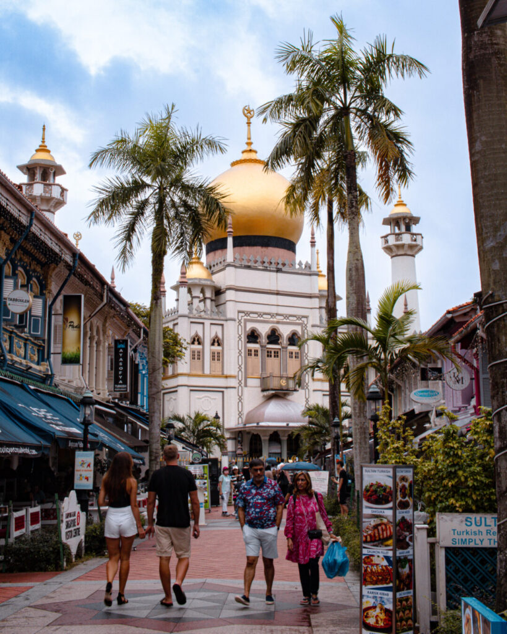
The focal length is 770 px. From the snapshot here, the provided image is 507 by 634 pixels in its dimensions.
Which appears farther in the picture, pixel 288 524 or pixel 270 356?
pixel 270 356

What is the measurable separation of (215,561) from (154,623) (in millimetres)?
5392

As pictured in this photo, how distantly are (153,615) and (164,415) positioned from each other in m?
44.1

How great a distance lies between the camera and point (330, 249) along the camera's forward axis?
2250 cm

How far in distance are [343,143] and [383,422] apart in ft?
25.8

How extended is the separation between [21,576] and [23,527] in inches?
37.8

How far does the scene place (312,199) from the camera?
21.8 metres

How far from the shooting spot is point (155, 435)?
18859mm

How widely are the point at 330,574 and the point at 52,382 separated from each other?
515 inches

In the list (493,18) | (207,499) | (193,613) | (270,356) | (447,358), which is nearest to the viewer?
(493,18)

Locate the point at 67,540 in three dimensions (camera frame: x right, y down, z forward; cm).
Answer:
(-289, 347, 1193)

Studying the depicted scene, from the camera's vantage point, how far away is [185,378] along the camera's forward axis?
50188 mm

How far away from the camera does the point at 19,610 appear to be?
8461 mm

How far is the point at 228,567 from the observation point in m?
12.2

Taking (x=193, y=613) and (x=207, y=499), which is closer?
(x=193, y=613)

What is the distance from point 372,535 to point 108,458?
18.3m

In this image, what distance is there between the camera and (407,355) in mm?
15688

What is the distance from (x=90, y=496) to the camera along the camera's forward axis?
71.7 ft

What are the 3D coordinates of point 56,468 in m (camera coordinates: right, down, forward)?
(-5.61, 4.32, 21.84)

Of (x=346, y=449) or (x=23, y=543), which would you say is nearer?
(x=23, y=543)

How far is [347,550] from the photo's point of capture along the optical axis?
11484 millimetres

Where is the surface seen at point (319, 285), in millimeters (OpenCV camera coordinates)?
(5000, -2406, 58031)

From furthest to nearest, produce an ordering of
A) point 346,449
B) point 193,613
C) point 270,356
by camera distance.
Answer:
point 270,356 → point 346,449 → point 193,613
